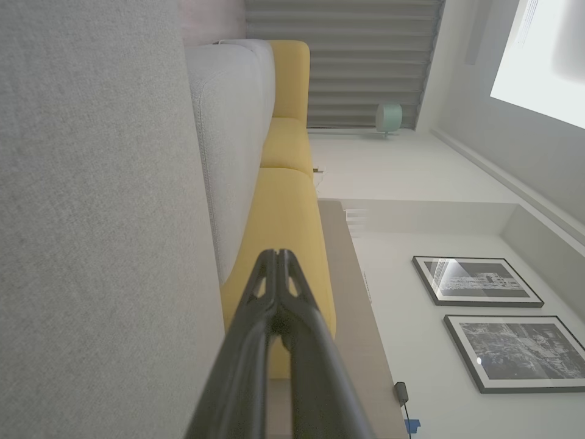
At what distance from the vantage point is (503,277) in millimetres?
1873

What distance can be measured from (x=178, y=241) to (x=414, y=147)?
3329 millimetres

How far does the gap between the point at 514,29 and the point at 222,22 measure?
7.825ft

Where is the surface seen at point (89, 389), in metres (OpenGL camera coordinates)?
(-0.138, -0.116, -0.186)

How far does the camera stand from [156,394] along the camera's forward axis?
10.89 inches

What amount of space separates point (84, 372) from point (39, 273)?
7.9 centimetres

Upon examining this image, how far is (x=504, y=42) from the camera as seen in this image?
106.99 inches

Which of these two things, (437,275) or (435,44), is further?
(435,44)

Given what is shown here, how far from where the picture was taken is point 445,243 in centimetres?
222.7

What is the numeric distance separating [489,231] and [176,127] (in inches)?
101.88

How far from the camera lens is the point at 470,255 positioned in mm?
2119

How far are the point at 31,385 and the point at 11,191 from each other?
104mm

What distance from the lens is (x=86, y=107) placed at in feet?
0.59

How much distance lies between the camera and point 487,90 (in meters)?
2.92

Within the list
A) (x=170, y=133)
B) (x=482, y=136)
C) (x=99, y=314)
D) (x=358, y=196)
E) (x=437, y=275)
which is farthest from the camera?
(x=482, y=136)

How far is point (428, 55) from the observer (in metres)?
3.45

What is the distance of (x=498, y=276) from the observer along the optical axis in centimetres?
187.1

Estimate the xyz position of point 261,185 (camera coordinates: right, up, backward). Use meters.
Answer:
(-0.161, 0.174, -1.546)

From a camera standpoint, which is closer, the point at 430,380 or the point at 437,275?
the point at 430,380

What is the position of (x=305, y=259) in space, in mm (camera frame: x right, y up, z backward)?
(45, -143, -1064)

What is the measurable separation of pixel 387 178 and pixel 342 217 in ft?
2.59

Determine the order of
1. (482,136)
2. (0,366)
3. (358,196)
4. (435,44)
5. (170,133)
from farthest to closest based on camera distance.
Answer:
(435,44) → (482,136) → (358,196) → (170,133) → (0,366)

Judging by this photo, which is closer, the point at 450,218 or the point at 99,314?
the point at 99,314
